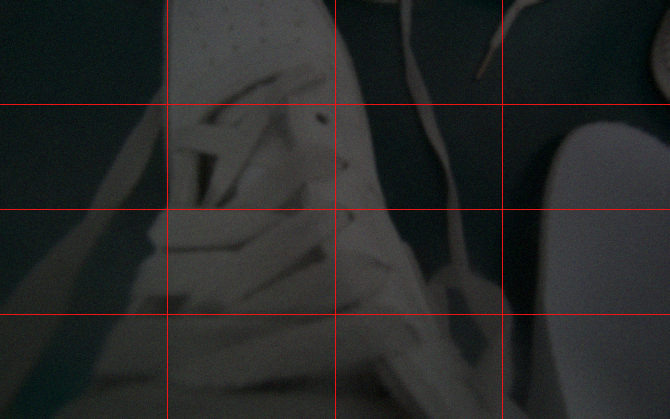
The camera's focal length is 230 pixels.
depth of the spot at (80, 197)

137 mm

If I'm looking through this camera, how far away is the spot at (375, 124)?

140 mm

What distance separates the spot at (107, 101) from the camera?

140 mm

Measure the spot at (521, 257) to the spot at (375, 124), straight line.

112 mm

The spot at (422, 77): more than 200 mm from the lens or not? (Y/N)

N

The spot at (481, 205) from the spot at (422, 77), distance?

79 mm

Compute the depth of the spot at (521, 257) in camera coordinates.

137 mm

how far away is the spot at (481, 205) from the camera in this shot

139 mm

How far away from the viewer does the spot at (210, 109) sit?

82 mm

